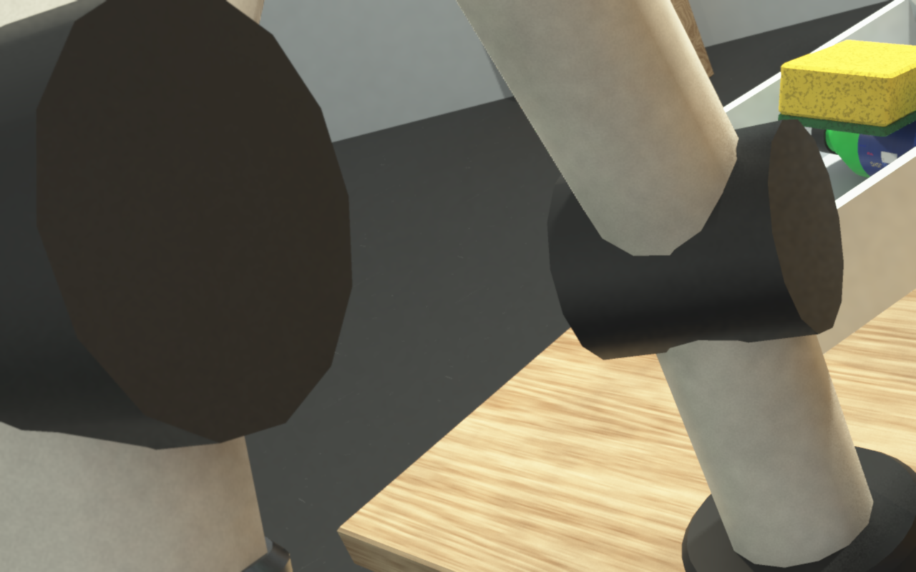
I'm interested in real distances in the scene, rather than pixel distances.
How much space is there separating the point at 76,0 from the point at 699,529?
468 millimetres

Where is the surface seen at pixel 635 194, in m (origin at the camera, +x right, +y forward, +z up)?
(0.066, 0.534, 0.034)

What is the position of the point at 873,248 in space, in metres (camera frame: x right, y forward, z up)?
(0.238, 0.826, 0.022)

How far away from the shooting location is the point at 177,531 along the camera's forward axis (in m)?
0.271

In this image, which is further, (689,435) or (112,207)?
(689,435)

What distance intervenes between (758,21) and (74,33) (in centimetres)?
343.9

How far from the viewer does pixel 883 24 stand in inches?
41.03

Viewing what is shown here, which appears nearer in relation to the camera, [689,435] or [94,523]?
[94,523]

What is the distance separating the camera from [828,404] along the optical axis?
0.606 meters

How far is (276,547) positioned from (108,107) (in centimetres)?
10.3

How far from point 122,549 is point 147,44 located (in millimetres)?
92

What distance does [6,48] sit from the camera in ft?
0.826

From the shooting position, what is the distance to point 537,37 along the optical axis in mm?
490

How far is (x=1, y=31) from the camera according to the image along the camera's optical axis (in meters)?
0.270

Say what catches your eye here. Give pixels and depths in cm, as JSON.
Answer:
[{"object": "sponge", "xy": [851, 88], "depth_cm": 86.7}]

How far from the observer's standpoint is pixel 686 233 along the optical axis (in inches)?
21.58

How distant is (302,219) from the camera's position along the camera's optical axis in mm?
290

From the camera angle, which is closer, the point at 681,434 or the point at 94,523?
the point at 94,523
